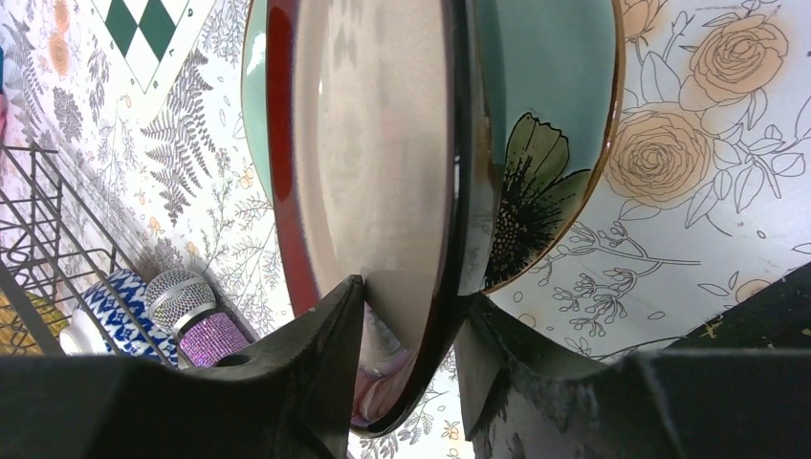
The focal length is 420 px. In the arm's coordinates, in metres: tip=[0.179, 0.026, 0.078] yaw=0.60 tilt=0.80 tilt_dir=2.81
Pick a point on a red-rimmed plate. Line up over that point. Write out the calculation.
Red-rimmed plate: pixel (373, 153)
Going straight down, the gripper lands at: (407, 284)
Gap right in the image ≈ -0.009 m
Gap up in the image ≈ 0.047 m
Image right, in the arm's axes = (cos(yaw), sin(yaw)) = (cos(0.60), sin(0.60)) = (0.825, 0.565)
Image up, in the arm's axes = (-sin(yaw), cos(yaw)) = (-0.565, 0.825)
Move = gap right · image right + gap up · image up = -0.009 · (0.825, 0.565) + 0.047 · (-0.565, 0.825) = (-0.034, 0.034) m
Goal = tip + move = (0.179, 0.026) + (-0.034, 0.034) = (0.145, 0.060) m
Length of the move = √((-0.034)² + 0.034²) = 0.048 m
Lined up to begin with (within 0.02 m)? 0.048 ≥ 0.02, so no
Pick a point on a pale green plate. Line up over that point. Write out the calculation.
Pale green plate: pixel (545, 143)
Going straight down, the gripper lands at: (407, 284)
Gap right in the image ≈ 0.036 m
Gap up in the image ≈ 0.049 m
Image right, in the arm's axes = (cos(yaw), sin(yaw)) = (cos(0.60), sin(0.60)) = (0.825, 0.565)
Image up, in the arm's axes = (-sin(yaw), cos(yaw)) = (-0.565, 0.825)
Move = gap right · image right + gap up · image up = 0.036 · (0.825, 0.565) + 0.049 · (-0.565, 0.825) = (0.002, 0.061) m
Goal = tip + move = (0.179, 0.026) + (0.002, 0.061) = (0.181, 0.087) m
Length of the move = √(0.002² + 0.061²) = 0.061 m
Lined up to begin with (within 0.02 m)? 0.061 ≥ 0.02, so no
